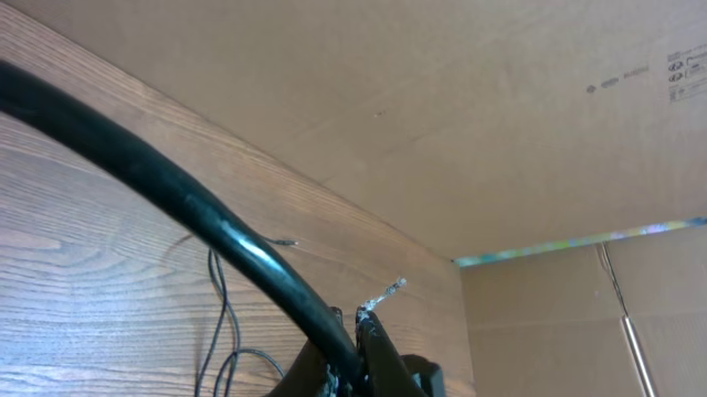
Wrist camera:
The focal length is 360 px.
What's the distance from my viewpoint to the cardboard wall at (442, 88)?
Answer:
The camera sees the cardboard wall at (442, 88) at a depth of 544 millimeters.
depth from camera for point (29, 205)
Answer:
Point (29, 205) sits 375 millimeters from the camera.
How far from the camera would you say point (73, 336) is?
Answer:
Point (73, 336) appears at a camera distance of 373 millimeters.
